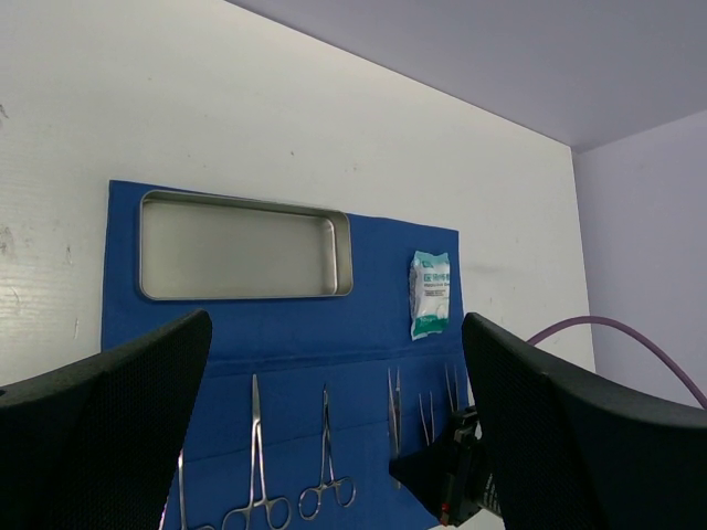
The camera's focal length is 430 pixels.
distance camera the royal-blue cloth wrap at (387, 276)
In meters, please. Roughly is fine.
0.51 m
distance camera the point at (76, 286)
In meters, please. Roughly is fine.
0.33 m
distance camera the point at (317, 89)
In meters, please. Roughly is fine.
0.49 m
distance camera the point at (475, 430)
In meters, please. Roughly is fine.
0.39 m
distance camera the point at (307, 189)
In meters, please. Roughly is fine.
0.46 m
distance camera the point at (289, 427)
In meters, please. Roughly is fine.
0.41 m
